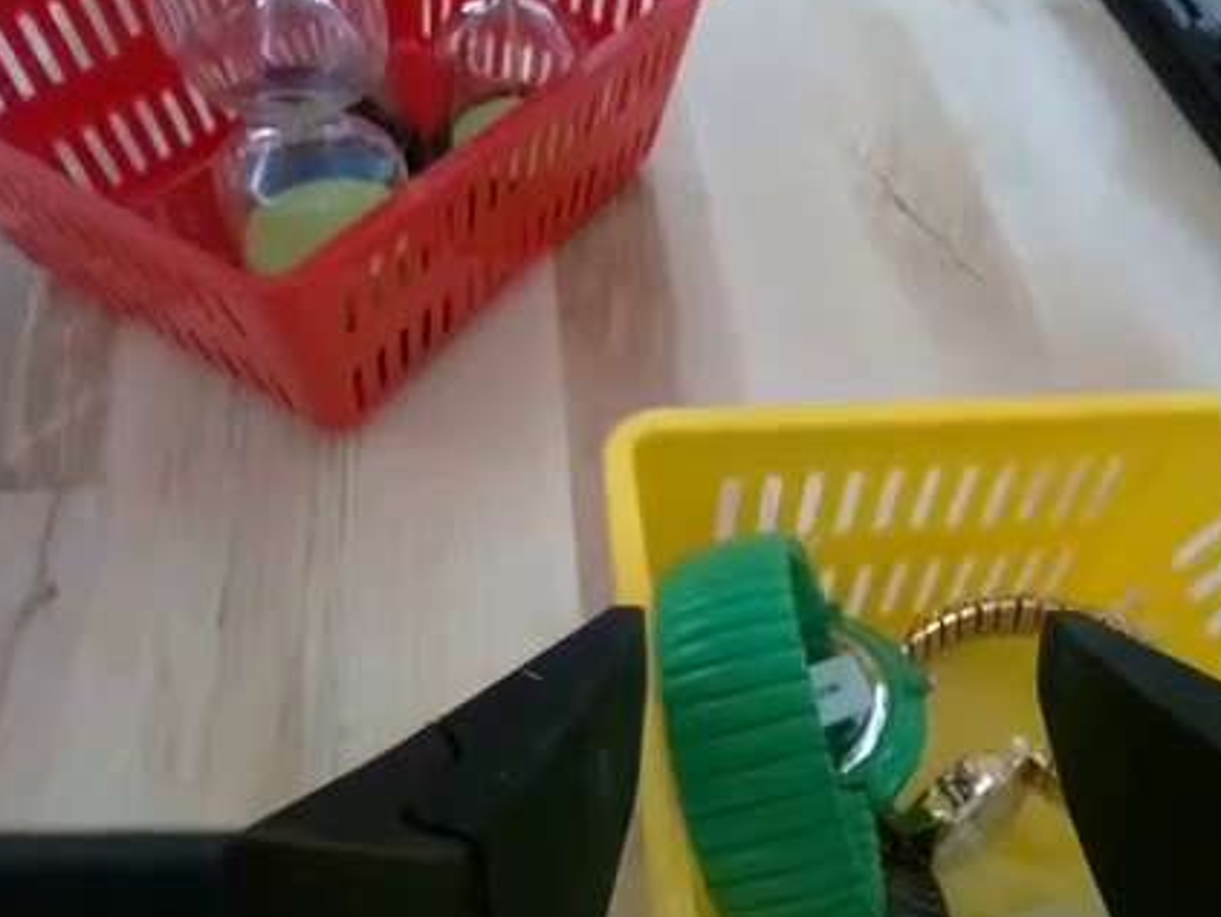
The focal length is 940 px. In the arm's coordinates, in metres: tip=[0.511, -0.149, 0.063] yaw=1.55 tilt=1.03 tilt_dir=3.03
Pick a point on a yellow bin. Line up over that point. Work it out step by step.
Yellow bin: at (1112, 501)
Spot straight below the gripper: (823, 697)
Error right in the image ~ 0.062 m
Error up in the image ~ 0.055 m
Image right, in the arm's axes = (cos(yaw), sin(yaw)) = (cos(1.55), sin(1.55)) = (0.021, 1.000)
Image up, in the arm's axes = (-sin(yaw), cos(yaw)) = (-1.000, 0.021)
Move = error right * image right + error up * image up = 0.062 * (0.021, 1.000) + 0.055 * (-1.000, 0.021) = (-0.054, 0.063) m
Target = tip + move = (0.511, -0.149) + (-0.054, 0.063) = (0.457, -0.086) m
Length of the move = sqrt((-0.054)**2 + 0.063**2) = 0.083 m
Already lined up (within 0.02 m)? 0.083 >= 0.02, so no
